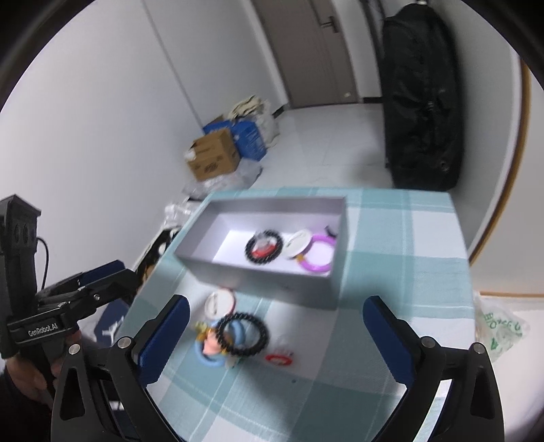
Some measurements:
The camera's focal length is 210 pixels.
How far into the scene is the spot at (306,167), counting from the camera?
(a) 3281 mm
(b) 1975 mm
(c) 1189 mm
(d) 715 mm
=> (c) 1189 mm
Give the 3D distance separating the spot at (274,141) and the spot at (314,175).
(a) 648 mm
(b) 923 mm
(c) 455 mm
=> (a) 648 mm
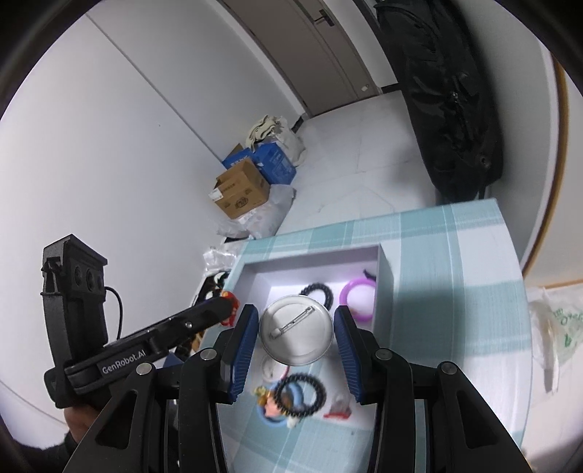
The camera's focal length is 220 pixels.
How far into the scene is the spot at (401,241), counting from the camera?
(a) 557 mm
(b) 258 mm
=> (b) 258 mm
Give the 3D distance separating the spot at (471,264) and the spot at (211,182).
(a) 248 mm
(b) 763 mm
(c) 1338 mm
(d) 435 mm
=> (c) 1338 mm
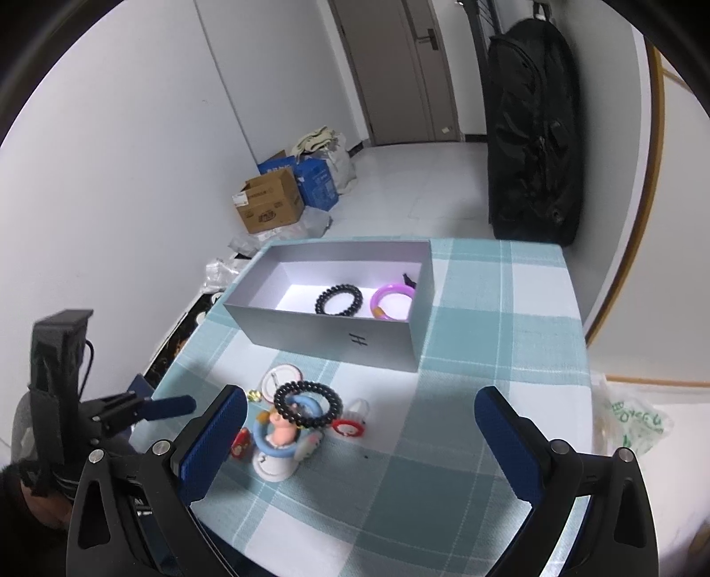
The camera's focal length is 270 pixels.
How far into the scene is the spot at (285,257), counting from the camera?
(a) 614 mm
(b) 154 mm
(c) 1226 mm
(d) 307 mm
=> (d) 307 mm
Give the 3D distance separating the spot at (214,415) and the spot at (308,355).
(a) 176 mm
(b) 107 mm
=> (a) 176 mm
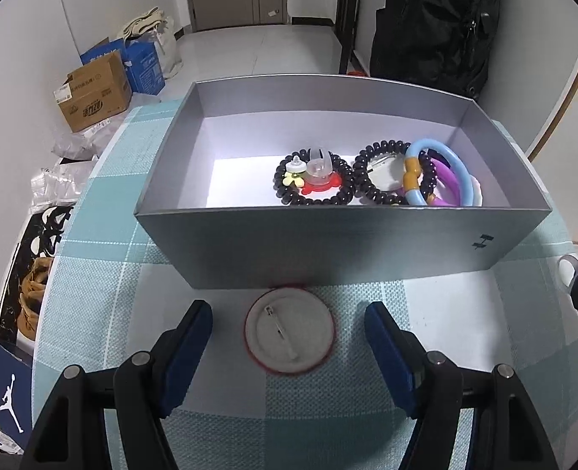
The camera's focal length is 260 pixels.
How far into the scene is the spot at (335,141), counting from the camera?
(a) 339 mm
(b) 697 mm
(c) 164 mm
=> (c) 164 mm
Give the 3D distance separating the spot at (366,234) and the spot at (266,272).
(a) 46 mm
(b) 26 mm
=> (a) 46 mm
